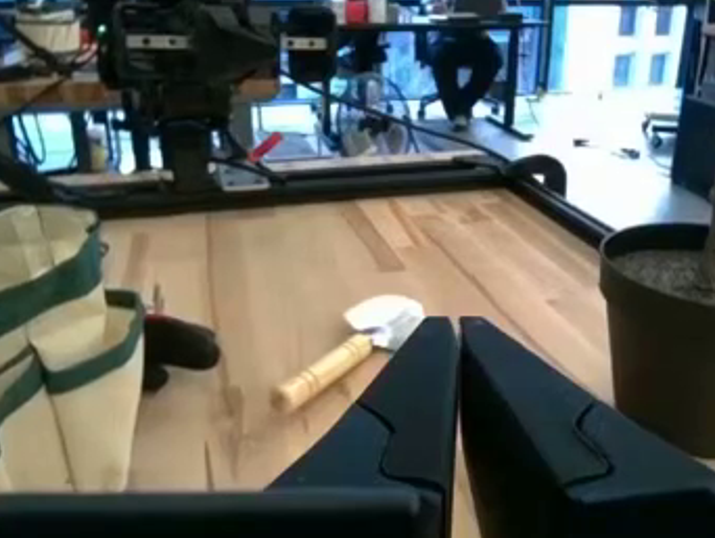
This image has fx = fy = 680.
Horizontally in the image, the wooden tool handle is, relative to the black plant pot at column 705, row 359, to the left.
The correct sideways move for the gripper to avoid the small trowel is to the right.
Gripper direction (vertical, image) to get closer to the black plant pot at column 705, row 359: down.
